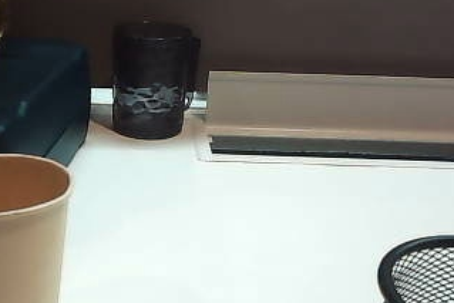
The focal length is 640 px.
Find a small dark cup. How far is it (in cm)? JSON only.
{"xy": [157, 53], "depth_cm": 61.3}
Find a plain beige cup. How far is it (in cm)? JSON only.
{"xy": [12, 292], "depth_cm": 32.3}
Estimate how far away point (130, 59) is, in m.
0.619
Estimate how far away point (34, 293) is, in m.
0.331
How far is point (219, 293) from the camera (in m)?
0.411
